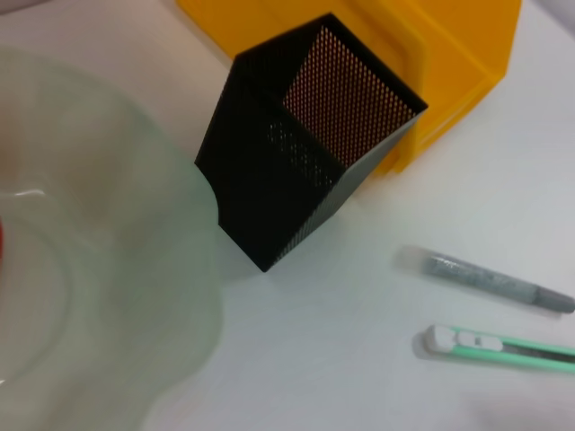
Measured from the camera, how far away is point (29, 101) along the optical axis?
0.276 metres

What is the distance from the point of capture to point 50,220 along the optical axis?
0.285m

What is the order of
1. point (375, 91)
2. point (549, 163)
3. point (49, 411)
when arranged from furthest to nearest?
point (549, 163) > point (375, 91) > point (49, 411)

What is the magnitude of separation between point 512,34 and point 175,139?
0.241 m

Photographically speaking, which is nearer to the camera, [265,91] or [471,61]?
[265,91]

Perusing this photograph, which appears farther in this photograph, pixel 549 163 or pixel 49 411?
pixel 549 163

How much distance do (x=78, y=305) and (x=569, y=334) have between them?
31.9 cm

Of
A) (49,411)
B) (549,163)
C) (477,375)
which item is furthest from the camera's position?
(549,163)

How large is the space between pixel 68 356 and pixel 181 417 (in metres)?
0.060

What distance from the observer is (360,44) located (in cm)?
28.4

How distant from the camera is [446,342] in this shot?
0.327 m

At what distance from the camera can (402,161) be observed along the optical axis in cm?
32.9

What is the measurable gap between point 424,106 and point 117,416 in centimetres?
20.7

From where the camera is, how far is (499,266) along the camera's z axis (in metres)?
0.390

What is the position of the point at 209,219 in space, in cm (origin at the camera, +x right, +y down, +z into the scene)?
(-3.7, 0.1, 28.3)

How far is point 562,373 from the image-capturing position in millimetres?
360

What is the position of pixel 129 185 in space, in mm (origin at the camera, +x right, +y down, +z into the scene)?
(-80, -17, 288)

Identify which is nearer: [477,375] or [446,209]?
[477,375]

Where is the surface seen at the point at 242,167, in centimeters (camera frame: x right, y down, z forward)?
(-2.0, -2.6, 27.6)

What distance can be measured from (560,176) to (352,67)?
272 millimetres

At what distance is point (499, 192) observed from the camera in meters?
0.431

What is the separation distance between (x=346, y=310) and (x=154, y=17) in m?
0.242

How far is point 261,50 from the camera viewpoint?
25.7 cm
